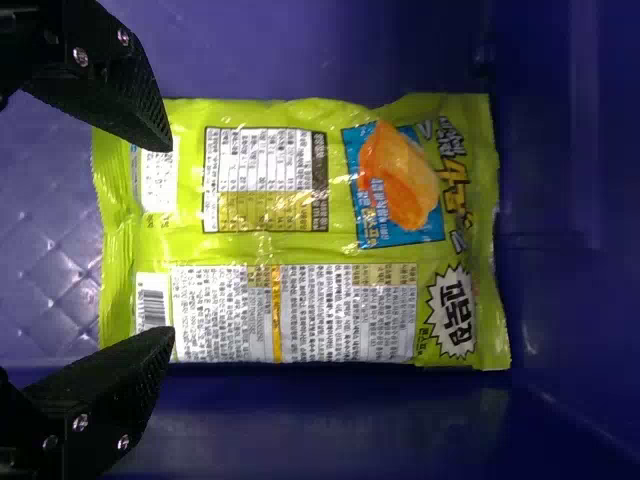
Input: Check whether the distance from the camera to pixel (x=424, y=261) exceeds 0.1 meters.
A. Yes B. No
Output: A
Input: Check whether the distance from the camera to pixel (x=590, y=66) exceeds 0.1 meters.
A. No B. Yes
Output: B
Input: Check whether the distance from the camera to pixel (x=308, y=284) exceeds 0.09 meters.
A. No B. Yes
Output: B
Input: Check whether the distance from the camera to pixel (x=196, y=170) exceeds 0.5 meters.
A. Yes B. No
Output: B
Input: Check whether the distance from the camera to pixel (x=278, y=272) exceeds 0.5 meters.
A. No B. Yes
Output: A
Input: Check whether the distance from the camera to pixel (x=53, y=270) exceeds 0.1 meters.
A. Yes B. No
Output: A
